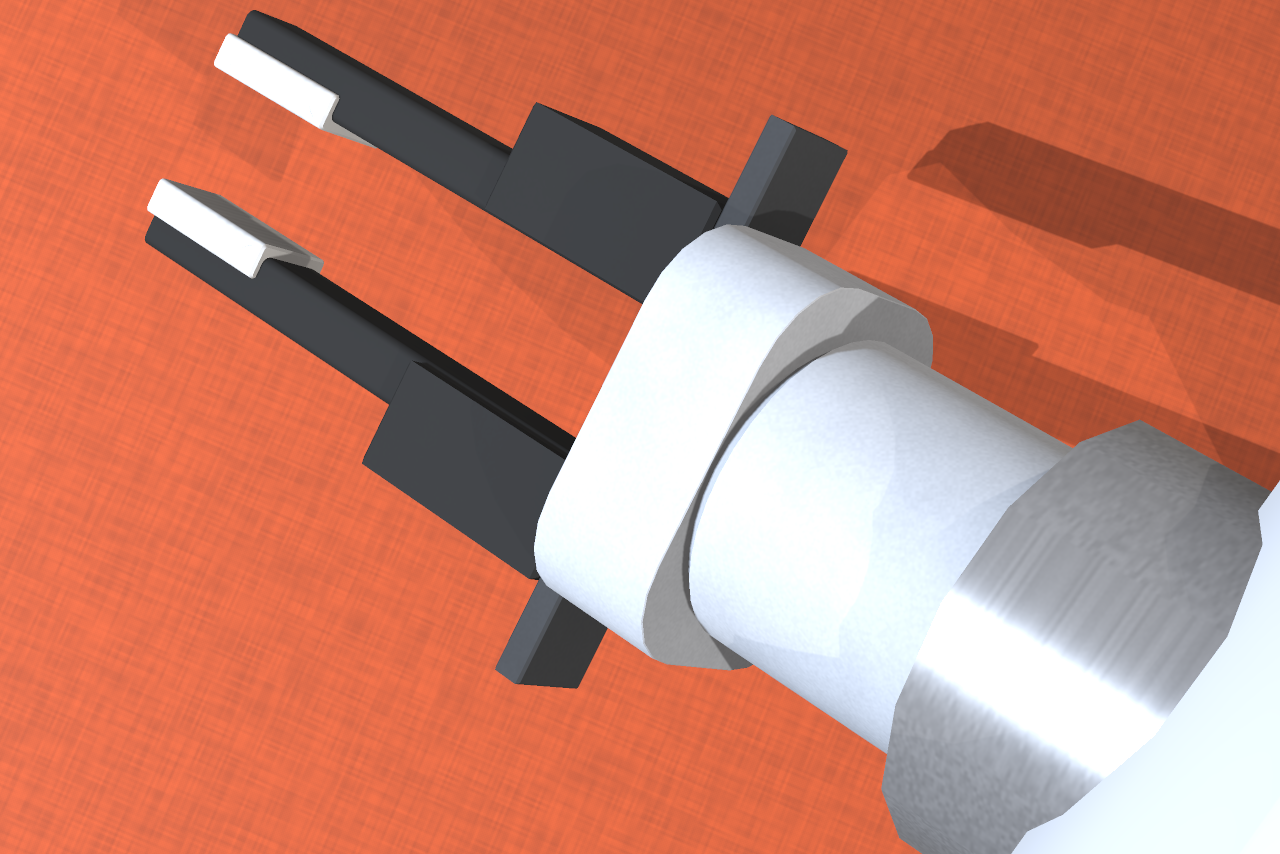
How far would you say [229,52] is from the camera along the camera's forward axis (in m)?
0.512

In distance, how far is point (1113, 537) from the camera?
0.379 meters

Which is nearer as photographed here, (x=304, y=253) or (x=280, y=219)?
(x=304, y=253)

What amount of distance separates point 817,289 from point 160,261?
0.909 feet

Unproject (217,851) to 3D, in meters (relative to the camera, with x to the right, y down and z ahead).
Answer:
(-0.102, 0.102, 0.635)

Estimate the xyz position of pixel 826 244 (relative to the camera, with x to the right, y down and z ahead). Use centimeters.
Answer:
(4.7, -4.6, 65.9)

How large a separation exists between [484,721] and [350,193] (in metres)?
0.136

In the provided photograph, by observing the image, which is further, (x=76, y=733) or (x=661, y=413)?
(x=76, y=733)

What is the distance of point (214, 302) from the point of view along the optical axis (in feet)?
2.148

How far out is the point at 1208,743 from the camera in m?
0.353

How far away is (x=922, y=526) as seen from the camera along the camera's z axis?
399 mm

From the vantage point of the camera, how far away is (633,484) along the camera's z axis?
427 mm

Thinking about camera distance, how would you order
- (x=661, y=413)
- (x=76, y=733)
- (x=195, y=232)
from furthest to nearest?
(x=76, y=733)
(x=195, y=232)
(x=661, y=413)

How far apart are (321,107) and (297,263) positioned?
0.032m

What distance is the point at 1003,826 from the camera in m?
0.381

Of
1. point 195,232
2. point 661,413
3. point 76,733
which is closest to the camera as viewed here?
point 661,413

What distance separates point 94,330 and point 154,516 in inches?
1.94

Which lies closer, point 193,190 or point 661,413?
point 661,413

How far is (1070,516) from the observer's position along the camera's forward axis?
382 mm

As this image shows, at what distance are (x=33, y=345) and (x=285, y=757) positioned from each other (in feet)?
0.394

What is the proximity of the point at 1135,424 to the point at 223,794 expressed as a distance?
30.6cm

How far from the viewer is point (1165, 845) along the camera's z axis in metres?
0.348

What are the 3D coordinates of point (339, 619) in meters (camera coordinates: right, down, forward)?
(-0.073, 0.047, 0.643)
